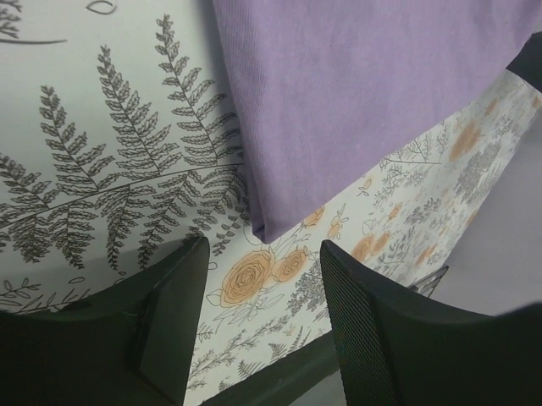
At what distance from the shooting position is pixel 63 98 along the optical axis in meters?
0.086

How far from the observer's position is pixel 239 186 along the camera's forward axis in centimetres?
15.0

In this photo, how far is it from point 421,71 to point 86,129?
0.176 metres

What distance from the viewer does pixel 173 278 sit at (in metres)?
0.097

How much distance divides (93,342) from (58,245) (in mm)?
66

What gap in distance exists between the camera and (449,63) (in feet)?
0.664

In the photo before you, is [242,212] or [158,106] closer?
[158,106]

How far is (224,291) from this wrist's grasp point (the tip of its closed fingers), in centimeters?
5.0

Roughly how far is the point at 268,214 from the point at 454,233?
57.9 centimetres

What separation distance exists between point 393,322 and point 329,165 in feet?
0.355

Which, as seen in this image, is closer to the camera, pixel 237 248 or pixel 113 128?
pixel 113 128

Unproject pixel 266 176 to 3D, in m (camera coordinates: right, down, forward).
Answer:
(0.001, -0.012, 0.137)

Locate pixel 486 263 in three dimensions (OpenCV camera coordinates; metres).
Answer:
(0.467, 0.121, 0.691)

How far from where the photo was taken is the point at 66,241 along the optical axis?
107 mm

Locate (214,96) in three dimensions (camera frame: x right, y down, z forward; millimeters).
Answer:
(-18, -39, 118)

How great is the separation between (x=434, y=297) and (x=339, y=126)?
0.756m

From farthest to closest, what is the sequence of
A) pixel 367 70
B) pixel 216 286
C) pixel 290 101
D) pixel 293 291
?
pixel 293 291, pixel 216 286, pixel 367 70, pixel 290 101

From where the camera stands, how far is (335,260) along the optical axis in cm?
11.5

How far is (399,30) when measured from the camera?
6.37 inches

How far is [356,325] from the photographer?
0.297 ft

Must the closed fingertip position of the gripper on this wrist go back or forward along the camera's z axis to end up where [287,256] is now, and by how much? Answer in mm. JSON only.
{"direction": "forward", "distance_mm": 65}

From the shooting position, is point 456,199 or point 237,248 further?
point 456,199

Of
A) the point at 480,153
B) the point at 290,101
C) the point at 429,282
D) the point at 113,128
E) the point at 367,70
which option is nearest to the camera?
the point at 113,128

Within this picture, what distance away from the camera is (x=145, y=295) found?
8.3 centimetres

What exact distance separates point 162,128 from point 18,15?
0.045 metres

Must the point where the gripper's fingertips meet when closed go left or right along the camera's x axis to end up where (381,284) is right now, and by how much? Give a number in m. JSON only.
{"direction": "right", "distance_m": 0.034}

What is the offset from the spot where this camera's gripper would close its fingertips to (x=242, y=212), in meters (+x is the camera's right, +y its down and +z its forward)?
(-0.009, -0.015, 0.011)
